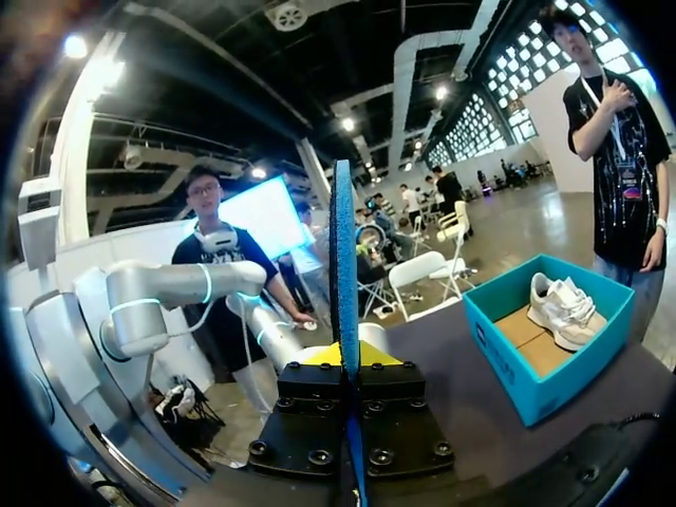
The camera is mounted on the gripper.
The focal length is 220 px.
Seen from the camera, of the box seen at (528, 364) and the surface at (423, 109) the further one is the surface at (423, 109).
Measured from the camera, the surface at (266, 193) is 173 centimeters away.
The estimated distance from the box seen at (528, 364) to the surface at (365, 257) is 241 centimeters.
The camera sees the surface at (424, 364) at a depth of 55 centimeters.
